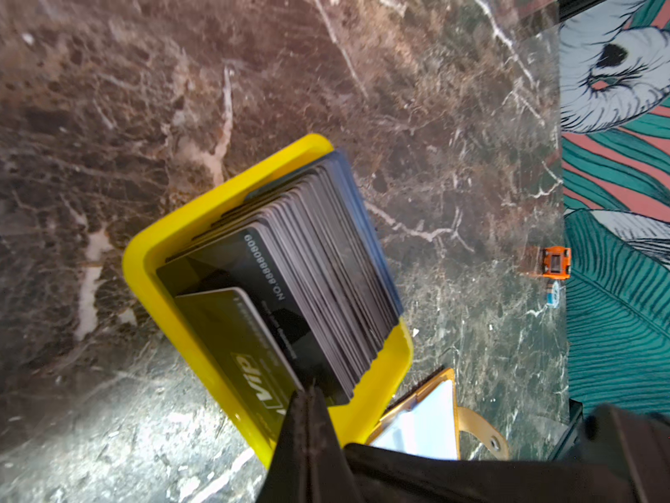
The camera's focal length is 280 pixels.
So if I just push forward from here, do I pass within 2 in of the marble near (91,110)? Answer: No.
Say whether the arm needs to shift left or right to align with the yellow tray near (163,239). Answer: Left.
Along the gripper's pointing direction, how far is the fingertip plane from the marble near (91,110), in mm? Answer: 60 mm.
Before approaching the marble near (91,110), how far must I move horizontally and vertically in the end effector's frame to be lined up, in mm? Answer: Left by 82 mm, up by 81 mm.
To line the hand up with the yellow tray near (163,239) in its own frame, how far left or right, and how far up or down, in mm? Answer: Left by 43 mm, up by 49 mm.
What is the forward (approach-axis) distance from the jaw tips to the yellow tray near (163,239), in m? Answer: 0.019 m.
